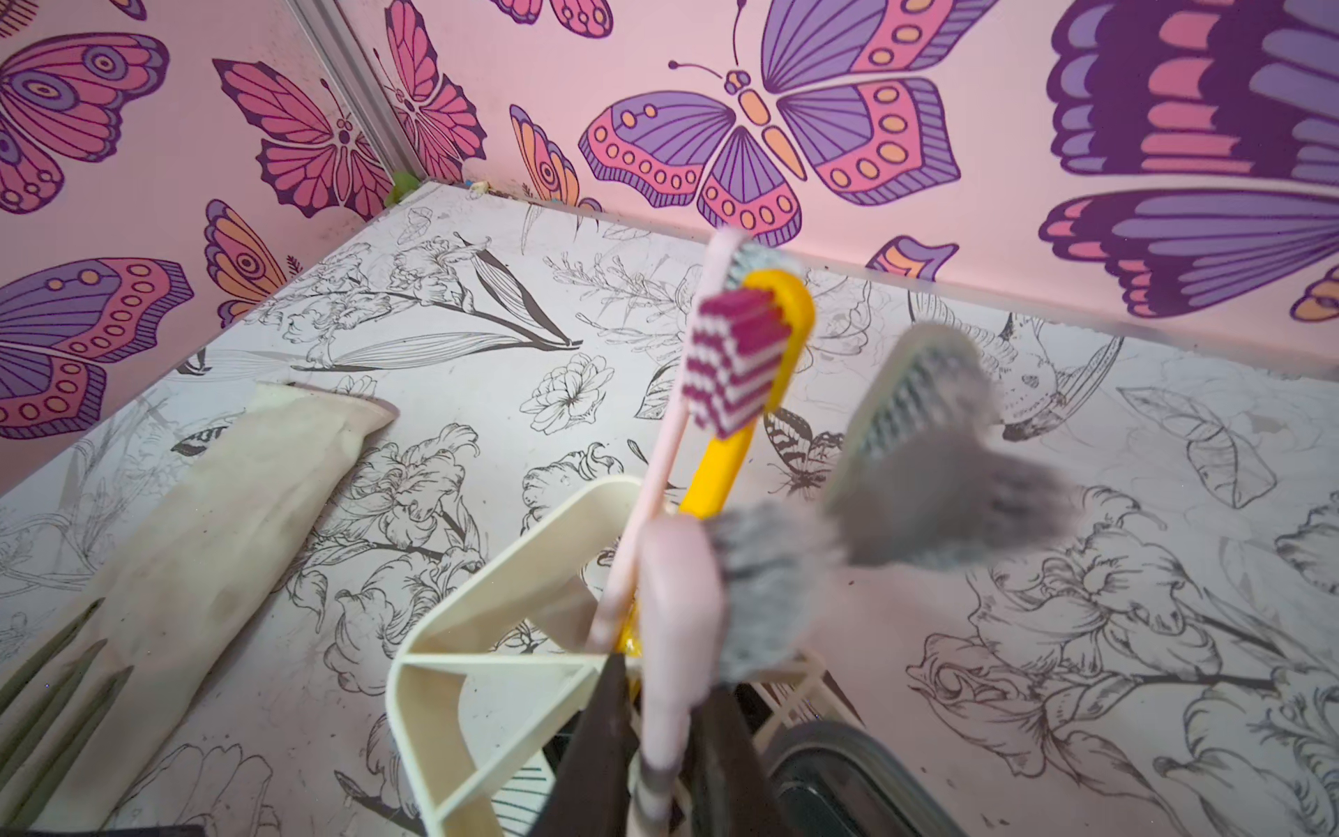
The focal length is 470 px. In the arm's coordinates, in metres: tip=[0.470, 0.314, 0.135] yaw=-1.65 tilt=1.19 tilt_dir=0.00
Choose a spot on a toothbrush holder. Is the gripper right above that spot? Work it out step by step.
Toothbrush holder: pixel (448, 696)
Where the gripper would land: (660, 678)
Error right in the image ~ -0.057 m
Error up in the image ~ 0.002 m
Image right, in the arm's axes = (cos(yaw), sin(yaw)) = (cos(-1.65), sin(-1.65)) = (-0.079, -0.997)
Image up, in the arm's axes = (-sin(yaw), cos(yaw)) = (0.997, -0.079)
Move = error right * image right + error up * image up = -0.057 * (-0.079, -0.997) + 0.002 * (0.997, -0.079) = (0.006, 0.057) m
New position = tip + move = (0.470, 0.314) + (0.006, 0.057) = (0.476, 0.371) m
Length of the move = sqrt(0.006**2 + 0.057**2) = 0.057 m
Lined up (within 0.02 m)? 0.057 >= 0.02, so no
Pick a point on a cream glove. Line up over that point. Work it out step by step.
Cream glove: pixel (217, 508)
Where the gripper would land: (660, 678)
Error right in the image ~ -0.302 m
Error up in the image ~ 0.123 m
Image right, in the arm's axes = (cos(yaw), sin(yaw)) = (cos(-1.65), sin(-1.65)) = (-0.079, -0.997)
Image up, in the arm's axes = (-sin(yaw), cos(yaw)) = (0.997, -0.079)
Move = error right * image right + error up * image up = -0.302 * (-0.079, -0.997) + 0.123 * (0.997, -0.079) = (0.146, 0.291) m
New position = tip + move = (0.470, 0.314) + (0.146, 0.291) = (0.616, 0.605) m
Length of the move = sqrt(0.146**2 + 0.291**2) = 0.326 m
Lined up already (within 0.02 m)? 0.326 >= 0.02, so no
